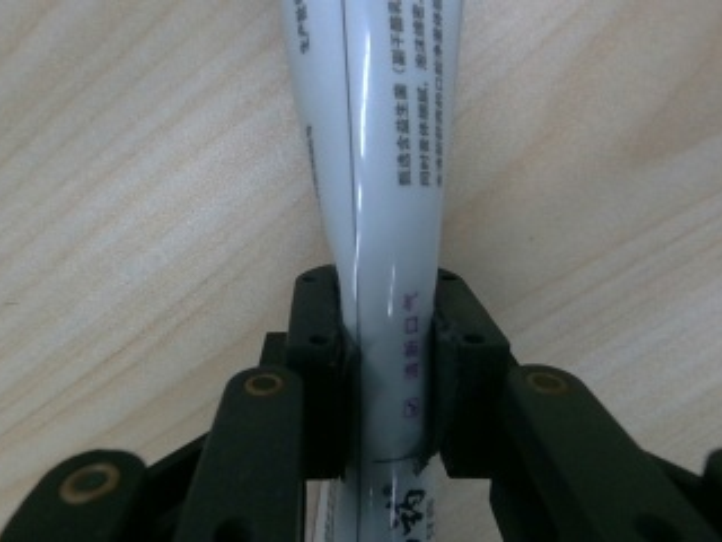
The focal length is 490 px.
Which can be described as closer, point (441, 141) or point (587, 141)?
point (441, 141)

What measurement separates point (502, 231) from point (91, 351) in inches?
4.01

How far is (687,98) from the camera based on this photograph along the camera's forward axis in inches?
4.17

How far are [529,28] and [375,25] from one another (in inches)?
1.85

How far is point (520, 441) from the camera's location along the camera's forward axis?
6.7 centimetres

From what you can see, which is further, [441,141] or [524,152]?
[524,152]

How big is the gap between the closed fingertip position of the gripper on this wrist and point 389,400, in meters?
0.032

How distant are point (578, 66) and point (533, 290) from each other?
0.049m

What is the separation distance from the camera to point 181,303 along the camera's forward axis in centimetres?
11.5

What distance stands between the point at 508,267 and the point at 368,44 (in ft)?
0.194

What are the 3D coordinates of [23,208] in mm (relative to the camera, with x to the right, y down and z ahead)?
(-81, -15, 113)

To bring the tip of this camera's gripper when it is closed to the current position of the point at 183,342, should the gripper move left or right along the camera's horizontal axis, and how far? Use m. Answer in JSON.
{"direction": "left", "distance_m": 0.046}

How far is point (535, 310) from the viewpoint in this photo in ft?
0.369

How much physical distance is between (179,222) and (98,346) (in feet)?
0.123

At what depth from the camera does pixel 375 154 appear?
79 mm

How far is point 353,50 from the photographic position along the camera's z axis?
7.6 cm

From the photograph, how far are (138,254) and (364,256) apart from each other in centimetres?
6.2

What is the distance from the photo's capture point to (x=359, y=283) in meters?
0.083

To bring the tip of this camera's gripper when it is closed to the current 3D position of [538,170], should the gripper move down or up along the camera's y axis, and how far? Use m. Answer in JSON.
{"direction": "up", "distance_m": 0.029}

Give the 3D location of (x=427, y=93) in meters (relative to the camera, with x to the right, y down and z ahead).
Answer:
(0.011, -0.029, 0.079)

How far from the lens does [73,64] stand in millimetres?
108

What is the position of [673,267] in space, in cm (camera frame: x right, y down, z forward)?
(6.9, -0.1, 11.1)

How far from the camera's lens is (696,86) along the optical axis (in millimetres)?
106

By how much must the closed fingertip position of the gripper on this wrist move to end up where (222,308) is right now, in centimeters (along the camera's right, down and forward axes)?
(-3.7, 0.1, 0.1)

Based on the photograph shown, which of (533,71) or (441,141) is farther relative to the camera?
(533,71)
